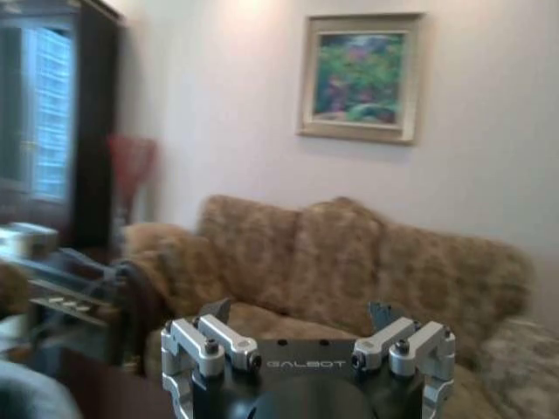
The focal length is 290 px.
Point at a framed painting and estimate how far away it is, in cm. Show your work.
Pixel: (360, 95)
Endpoints: (305, 70), (418, 79)
Size in pixels = sqrt((418 - 305)^2 + (79 - 70)^2) = 113 px
True size ≈ 79.1 cm
Distance = focal length * true size / size in pixels = 290 * 79.1 / 113 = 203.0 cm
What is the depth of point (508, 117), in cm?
176.9
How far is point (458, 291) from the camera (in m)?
1.55
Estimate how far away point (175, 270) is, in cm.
163.3
